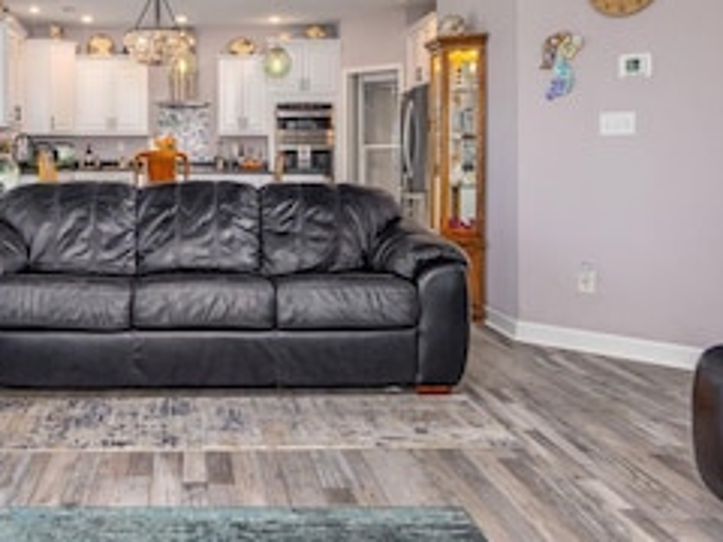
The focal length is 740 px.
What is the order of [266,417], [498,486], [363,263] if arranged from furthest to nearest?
[363,263], [266,417], [498,486]

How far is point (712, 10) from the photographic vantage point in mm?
3886

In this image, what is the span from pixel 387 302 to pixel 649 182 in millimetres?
1653

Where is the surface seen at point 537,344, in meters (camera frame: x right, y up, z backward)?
(0.88, -0.35, -4.46)

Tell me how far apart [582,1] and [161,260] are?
263cm

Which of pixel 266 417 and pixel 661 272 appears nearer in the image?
pixel 266 417

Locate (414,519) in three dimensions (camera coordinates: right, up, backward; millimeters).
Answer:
(101, -658, -2256)

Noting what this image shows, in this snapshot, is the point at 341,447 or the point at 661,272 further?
the point at 661,272

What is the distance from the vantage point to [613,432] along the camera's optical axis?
3.14 m

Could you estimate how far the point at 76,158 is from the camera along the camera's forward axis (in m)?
8.01

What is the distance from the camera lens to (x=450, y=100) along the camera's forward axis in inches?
193

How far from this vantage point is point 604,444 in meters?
3.01

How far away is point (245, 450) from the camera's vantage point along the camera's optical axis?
105 inches

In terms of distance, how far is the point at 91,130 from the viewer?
309 inches

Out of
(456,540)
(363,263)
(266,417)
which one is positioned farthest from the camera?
(363,263)

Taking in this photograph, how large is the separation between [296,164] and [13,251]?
5.22m

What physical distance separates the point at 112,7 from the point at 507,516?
6678 millimetres

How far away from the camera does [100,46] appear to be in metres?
7.70

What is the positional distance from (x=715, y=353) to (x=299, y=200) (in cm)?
207

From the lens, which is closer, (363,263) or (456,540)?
(456,540)

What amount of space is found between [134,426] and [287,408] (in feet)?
2.12

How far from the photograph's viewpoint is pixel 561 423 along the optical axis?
10.5ft

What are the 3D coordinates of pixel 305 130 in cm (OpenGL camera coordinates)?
(-70, 162, -826)
